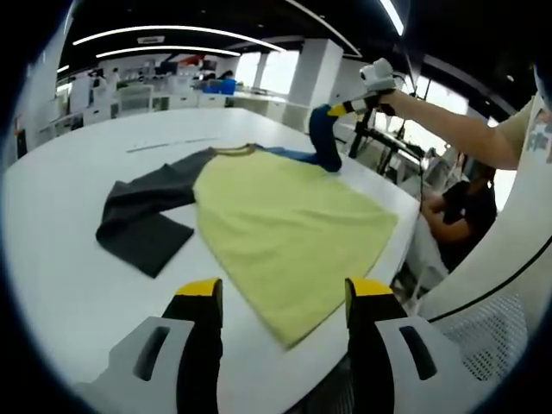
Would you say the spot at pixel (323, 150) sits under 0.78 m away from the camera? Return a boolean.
true
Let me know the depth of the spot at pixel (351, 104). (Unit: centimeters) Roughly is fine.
I'd say 33 cm.
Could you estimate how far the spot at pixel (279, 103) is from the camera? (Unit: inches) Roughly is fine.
Approximately 112 in.
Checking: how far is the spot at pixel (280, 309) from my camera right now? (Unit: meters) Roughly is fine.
Around 0.16 m.
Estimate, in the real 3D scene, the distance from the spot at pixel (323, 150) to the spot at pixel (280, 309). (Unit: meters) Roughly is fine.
About 0.39 m apart.
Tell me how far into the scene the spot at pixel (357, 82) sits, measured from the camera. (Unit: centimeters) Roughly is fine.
Roughly 364 cm.
